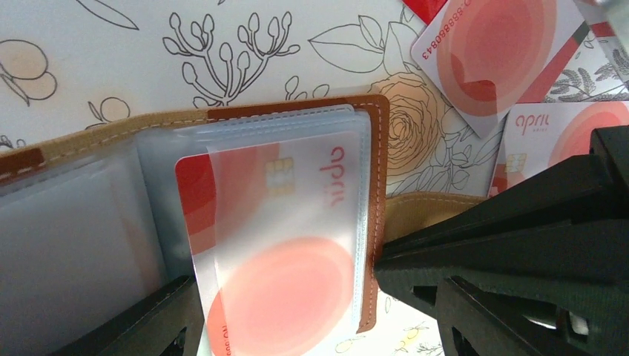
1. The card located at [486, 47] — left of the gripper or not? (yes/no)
No.
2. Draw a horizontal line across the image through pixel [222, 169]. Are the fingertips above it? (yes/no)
No.
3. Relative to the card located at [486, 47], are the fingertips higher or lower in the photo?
Lower.
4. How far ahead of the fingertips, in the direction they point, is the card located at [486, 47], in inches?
2.1 in.
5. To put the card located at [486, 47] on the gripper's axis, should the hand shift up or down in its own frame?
Up.
